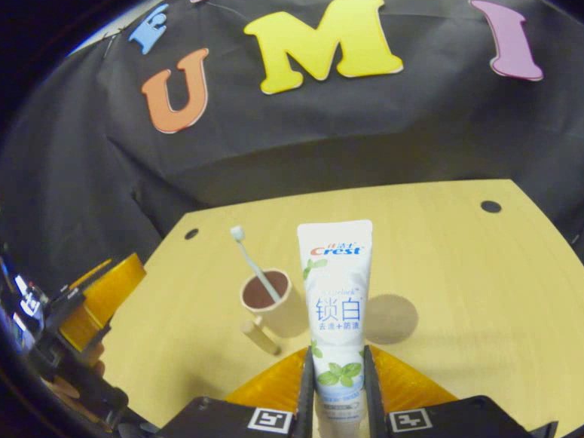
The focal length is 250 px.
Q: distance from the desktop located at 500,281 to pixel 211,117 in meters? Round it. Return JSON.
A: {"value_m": 0.88}
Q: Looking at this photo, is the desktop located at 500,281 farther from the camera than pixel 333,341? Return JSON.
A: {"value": true}
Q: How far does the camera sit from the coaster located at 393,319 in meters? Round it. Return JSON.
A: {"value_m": 0.31}
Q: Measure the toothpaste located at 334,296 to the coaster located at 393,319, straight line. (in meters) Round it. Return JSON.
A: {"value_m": 0.27}
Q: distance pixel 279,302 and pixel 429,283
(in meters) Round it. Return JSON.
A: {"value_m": 0.25}
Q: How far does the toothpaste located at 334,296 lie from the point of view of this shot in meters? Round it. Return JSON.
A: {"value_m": 0.11}
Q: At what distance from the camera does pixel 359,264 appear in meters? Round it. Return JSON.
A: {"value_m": 0.12}
